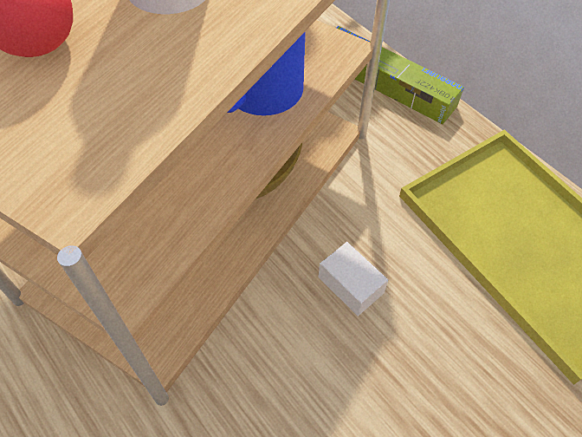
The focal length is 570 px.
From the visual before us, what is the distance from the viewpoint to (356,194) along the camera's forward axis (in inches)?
27.81

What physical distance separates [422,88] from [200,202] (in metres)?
0.39

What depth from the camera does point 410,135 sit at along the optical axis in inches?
29.95

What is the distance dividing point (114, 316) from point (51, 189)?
9.8 cm

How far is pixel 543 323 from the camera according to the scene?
0.61 m

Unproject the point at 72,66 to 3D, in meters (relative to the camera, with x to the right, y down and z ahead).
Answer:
(-0.158, -0.110, 0.413)

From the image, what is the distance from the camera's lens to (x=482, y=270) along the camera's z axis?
0.63m

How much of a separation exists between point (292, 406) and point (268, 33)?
1.158 ft

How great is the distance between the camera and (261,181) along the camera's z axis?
0.53m

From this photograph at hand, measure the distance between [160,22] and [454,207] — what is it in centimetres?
41.6

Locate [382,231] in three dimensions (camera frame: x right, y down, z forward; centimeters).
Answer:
(11.0, 1.6, 67.7)

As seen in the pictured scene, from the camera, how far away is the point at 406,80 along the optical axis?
0.76 metres

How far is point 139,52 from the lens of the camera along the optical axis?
422mm

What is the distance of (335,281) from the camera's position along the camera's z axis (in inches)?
23.96

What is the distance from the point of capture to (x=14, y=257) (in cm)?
48.3

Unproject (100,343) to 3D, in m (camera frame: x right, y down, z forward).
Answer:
(-0.194, 0.128, 0.584)

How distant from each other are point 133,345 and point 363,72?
0.52m
